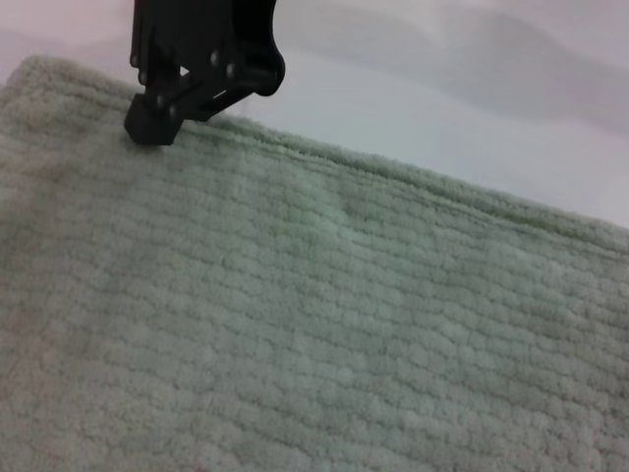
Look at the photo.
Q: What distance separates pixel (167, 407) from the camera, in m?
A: 0.21 m
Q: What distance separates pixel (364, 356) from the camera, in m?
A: 0.23 m
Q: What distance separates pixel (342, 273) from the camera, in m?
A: 0.26 m
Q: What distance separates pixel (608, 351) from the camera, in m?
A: 0.25 m
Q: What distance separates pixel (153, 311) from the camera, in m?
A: 0.23 m
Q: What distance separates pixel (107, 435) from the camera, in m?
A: 0.20 m
